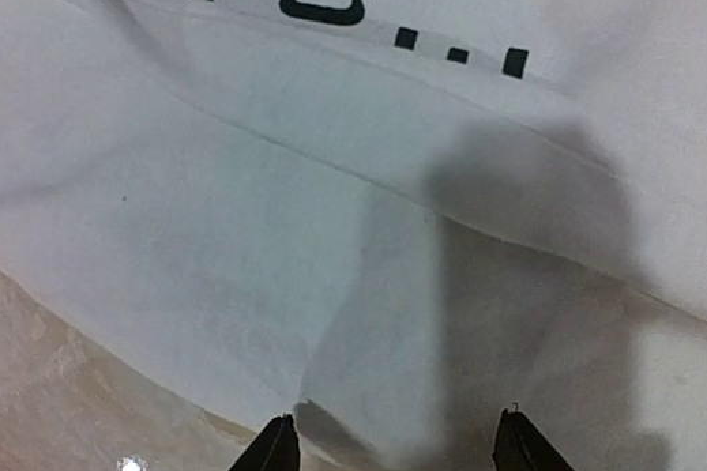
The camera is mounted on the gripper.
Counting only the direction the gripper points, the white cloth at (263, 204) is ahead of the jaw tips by 3.6 cm.
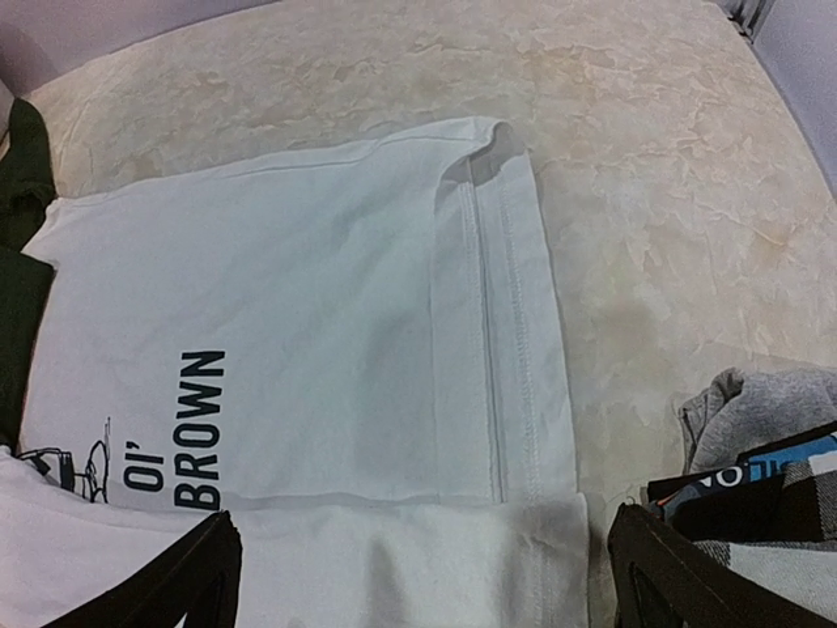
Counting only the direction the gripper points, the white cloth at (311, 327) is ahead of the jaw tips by 14.7 cm.
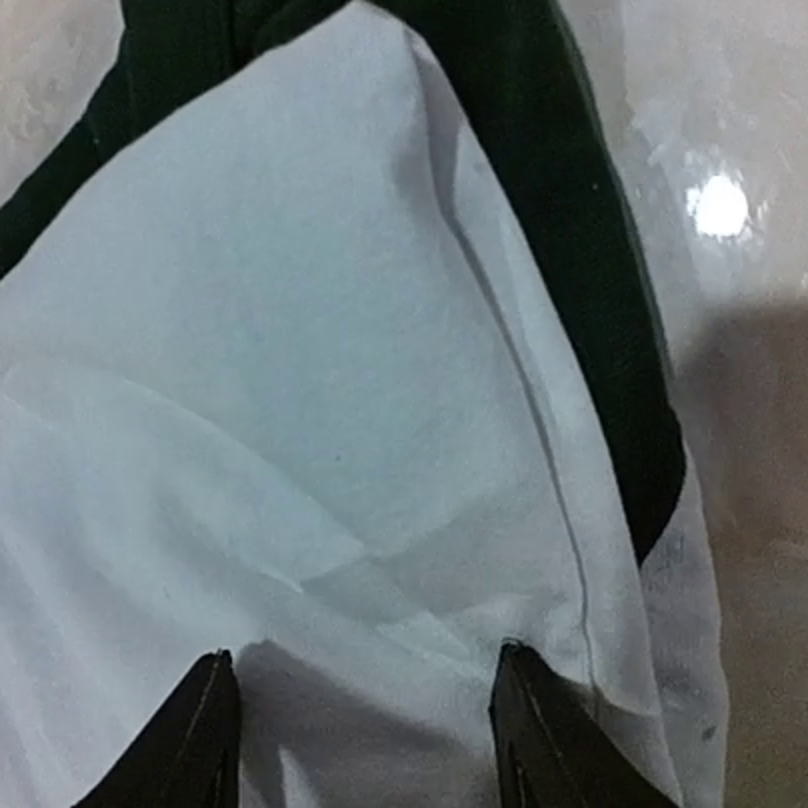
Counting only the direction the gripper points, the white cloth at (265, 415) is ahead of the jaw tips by 3.5 cm.
